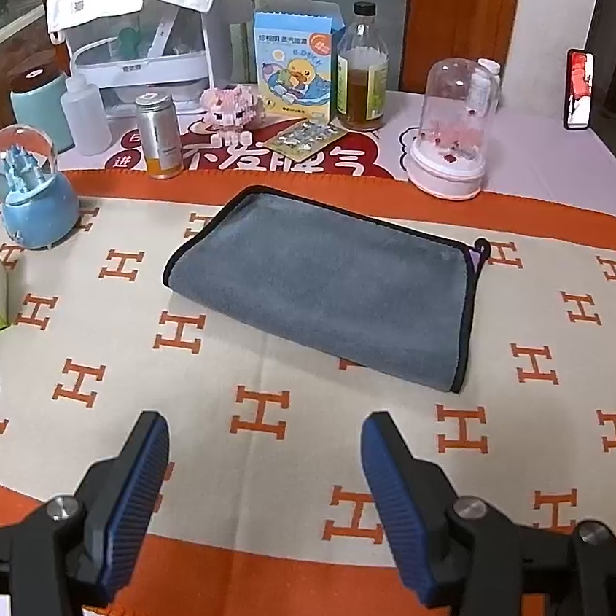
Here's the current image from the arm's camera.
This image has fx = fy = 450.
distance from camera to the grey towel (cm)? 42.8
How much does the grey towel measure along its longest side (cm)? 30.1
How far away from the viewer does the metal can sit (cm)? 51.1
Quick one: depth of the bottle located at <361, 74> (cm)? 56.4
